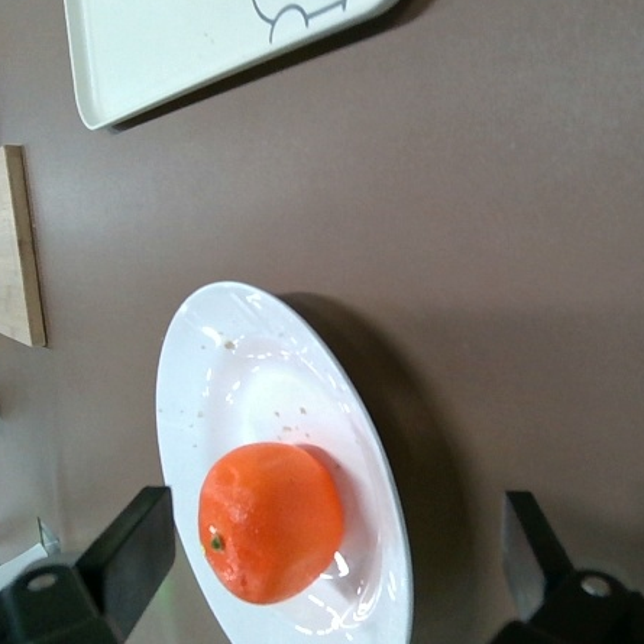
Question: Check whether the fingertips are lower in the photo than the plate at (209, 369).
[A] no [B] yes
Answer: B

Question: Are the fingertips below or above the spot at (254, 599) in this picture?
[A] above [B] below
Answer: A

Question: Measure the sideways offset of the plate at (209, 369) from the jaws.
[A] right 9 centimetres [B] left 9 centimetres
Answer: B

